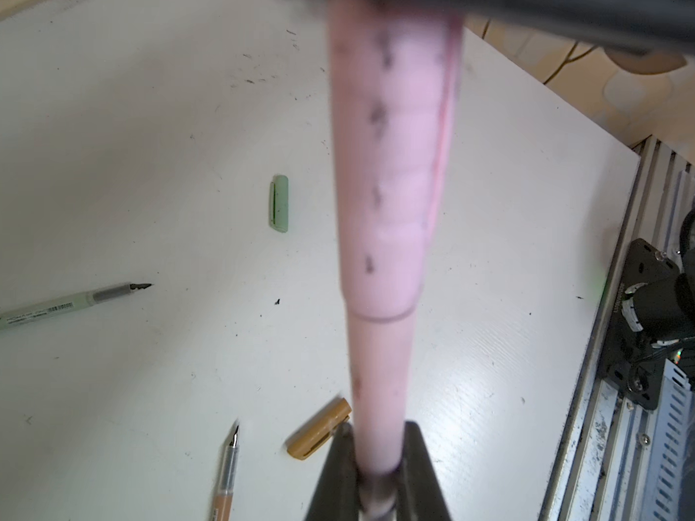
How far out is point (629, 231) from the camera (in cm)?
40.8

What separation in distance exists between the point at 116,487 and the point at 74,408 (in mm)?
63

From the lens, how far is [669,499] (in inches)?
11.65

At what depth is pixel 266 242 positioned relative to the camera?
1.085 ft

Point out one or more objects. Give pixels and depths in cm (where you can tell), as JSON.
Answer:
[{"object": "green pen", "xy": [50, 308], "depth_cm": 28.5}, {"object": "pink pen", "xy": [380, 368]}, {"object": "pink cap", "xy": [391, 153]}]

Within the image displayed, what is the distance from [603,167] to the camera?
440 millimetres

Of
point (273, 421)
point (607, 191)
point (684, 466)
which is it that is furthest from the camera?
point (607, 191)

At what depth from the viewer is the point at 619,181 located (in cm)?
43.5

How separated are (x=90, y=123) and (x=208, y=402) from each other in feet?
0.92

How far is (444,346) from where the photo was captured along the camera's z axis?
1.054 feet

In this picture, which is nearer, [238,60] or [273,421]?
[273,421]

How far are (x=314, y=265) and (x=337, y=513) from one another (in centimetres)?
27.1

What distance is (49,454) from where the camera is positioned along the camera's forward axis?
256mm

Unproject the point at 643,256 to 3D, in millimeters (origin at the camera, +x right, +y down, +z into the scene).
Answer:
(381, -5, 385)

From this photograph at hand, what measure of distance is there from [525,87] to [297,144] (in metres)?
0.36

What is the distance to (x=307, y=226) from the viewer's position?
343mm

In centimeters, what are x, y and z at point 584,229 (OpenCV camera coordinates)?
(30.9, -3.8, 39.7)

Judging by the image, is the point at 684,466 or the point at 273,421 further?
the point at 684,466
